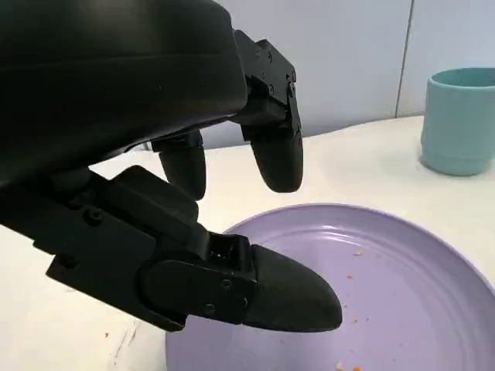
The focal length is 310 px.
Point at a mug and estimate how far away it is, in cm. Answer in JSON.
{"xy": [460, 120], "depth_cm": 28.5}
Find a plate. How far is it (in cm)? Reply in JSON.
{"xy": [401, 294], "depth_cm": 20.7}
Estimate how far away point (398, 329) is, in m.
0.19
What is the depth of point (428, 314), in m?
0.19
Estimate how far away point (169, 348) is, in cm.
17.3
